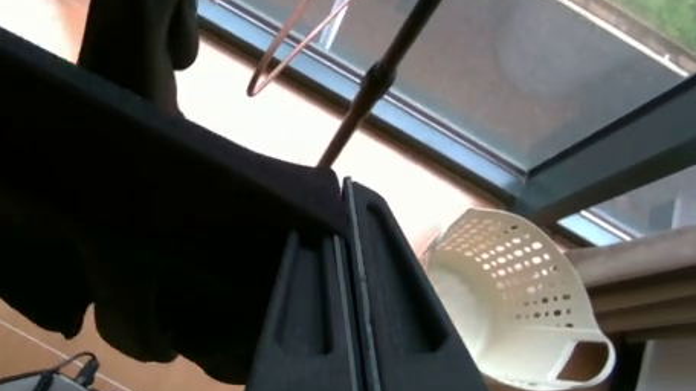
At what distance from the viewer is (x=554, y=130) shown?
1.342 m

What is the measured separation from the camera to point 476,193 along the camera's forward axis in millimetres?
1532

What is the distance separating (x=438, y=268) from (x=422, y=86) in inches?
19.74

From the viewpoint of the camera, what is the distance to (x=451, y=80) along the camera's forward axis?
133.9 centimetres

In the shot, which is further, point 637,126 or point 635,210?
point 635,210

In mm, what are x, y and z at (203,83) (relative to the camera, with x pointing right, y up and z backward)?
(-405, 313, -1376)

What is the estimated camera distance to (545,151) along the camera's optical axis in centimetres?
142.6

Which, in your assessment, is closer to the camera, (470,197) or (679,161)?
(679,161)

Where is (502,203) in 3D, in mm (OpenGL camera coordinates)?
(463, -28, -1546)

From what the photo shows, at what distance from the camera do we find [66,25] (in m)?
1.319

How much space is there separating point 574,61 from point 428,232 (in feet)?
1.851

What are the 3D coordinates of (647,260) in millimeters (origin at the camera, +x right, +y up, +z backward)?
(644, -142, -1123)

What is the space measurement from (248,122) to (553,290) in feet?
2.915

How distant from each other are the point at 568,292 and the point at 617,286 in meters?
0.147

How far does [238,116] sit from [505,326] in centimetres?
90.3

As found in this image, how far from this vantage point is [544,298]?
1.225 m

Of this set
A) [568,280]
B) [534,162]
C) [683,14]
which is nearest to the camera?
[683,14]

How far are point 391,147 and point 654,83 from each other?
0.646 meters

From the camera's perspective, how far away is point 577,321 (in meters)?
1.136

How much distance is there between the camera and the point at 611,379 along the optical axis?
56.96 inches

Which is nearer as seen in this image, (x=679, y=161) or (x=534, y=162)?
(x=679, y=161)

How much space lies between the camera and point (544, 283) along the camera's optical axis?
122.5cm

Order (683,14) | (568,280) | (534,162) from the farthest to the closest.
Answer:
(534,162)
(568,280)
(683,14)
